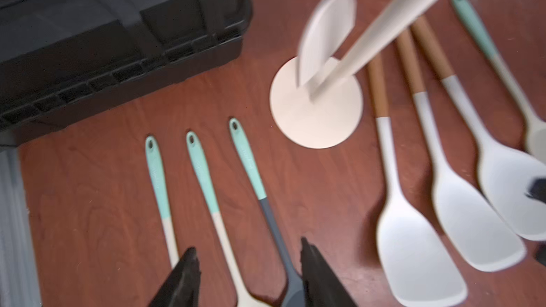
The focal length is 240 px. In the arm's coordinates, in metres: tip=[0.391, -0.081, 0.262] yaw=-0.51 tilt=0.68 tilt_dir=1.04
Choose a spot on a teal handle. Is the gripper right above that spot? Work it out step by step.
Teal handle: pixel (242, 145)
Spot straight below the gripper: (250, 195)
Gap right in the picture ~ -0.012 m
Gap up in the picture ~ 0.067 m
Picture right, in the arm's axes = (cos(yaw), sin(yaw)) = (cos(-0.51), sin(-0.51)) = (0.873, -0.488)
Picture up, in the arm's axes = (-sin(yaw), cos(yaw)) = (0.488, 0.873)
Move = gap right * picture right + gap up * picture up = -0.012 * (0.873, -0.488) + 0.067 * (0.488, 0.873) = (0.022, 0.064) m
Goal = tip + move = (0.391, -0.081) + (0.022, 0.064) = (0.413, -0.017) m
Length of the move = sqrt(0.022**2 + 0.064**2) = 0.068 m
Lined up (within 0.02 m)? 0.068 >= 0.02, so no
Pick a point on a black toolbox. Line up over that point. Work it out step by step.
Black toolbox: pixel (52, 34)
Spot straight below the gripper: (250, 195)
Gap right in the picture ~ -0.165 m
Gap up in the picture ~ 0.137 m
Picture right, in the arm's axes = (cos(yaw), sin(yaw)) = (cos(-0.51), sin(-0.51)) = (0.873, -0.488)
Picture up, in the arm's axes = (-sin(yaw), cos(yaw)) = (0.488, 0.873)
Move = gap right * picture right + gap up * picture up = -0.165 * (0.873, -0.488) + 0.137 * (0.488, 0.873) = (-0.077, 0.200) m
Goal = tip + move = (0.391, -0.081) + (-0.077, 0.200) = (0.314, 0.119) m
Length of the move = sqrt((-0.077)**2 + 0.200**2) = 0.214 m
Lined up before the move (within 0.02 m)? 0.214 >= 0.02, so no
